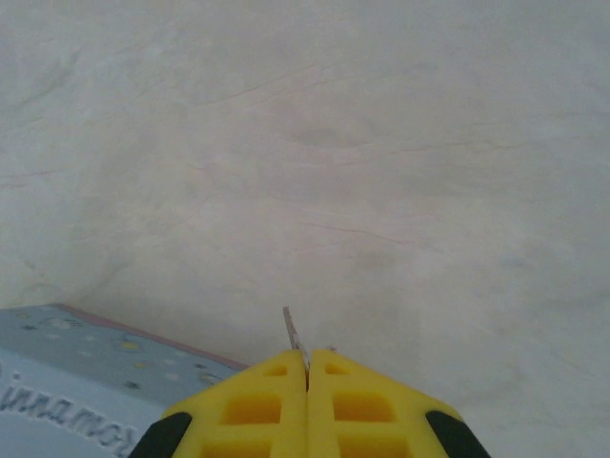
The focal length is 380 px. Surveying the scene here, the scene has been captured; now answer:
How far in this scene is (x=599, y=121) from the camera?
182 mm

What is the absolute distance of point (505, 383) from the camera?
176 mm

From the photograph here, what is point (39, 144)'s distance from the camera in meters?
0.24

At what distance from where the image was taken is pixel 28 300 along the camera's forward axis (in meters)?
0.23

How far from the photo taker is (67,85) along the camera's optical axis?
0.785 feet

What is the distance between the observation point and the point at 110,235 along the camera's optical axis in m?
0.22

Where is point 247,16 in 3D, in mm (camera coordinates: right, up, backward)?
(-32, 128, -222)

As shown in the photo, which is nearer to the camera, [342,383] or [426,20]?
[342,383]

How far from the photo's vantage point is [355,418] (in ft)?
0.24

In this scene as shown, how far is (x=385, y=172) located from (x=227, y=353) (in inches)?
5.06

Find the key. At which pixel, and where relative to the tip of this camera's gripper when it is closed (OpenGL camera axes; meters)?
(294, 336), offset (-0.004, -0.020, -0.101)

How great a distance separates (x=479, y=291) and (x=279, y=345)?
10.5cm

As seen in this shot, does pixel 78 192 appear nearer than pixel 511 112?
No

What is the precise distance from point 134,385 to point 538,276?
184mm

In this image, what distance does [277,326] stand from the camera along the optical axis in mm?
198

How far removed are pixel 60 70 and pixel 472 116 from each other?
10.01 inches

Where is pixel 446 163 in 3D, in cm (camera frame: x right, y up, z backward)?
(7.5, 3.4, -19.3)

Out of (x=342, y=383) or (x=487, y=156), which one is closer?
(x=342, y=383)
